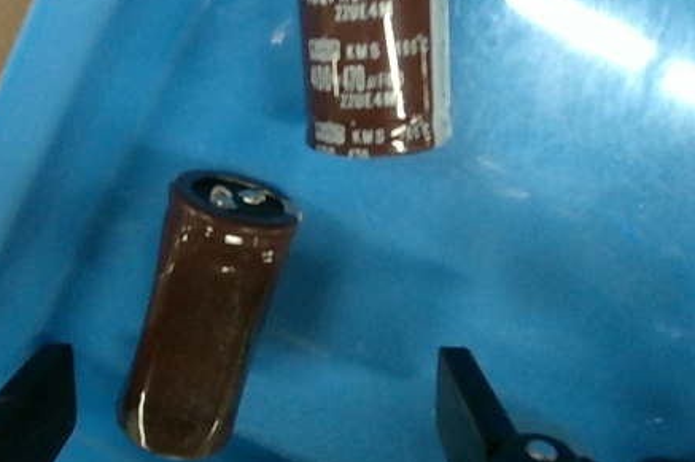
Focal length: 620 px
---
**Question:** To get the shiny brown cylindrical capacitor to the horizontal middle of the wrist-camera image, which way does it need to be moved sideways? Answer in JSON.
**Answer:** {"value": "right"}

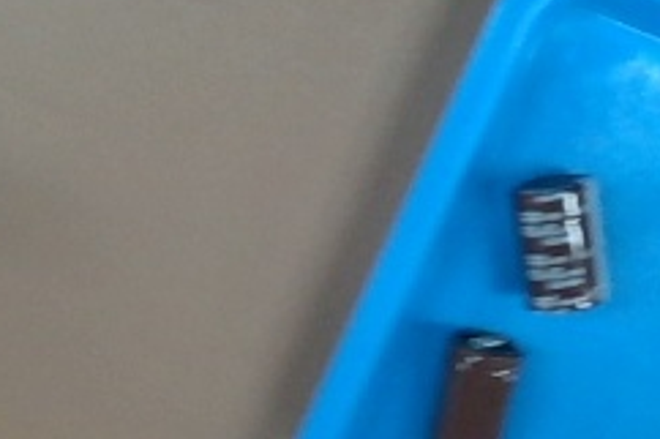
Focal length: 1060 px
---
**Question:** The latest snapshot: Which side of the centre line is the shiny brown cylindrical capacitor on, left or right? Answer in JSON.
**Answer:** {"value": "right"}

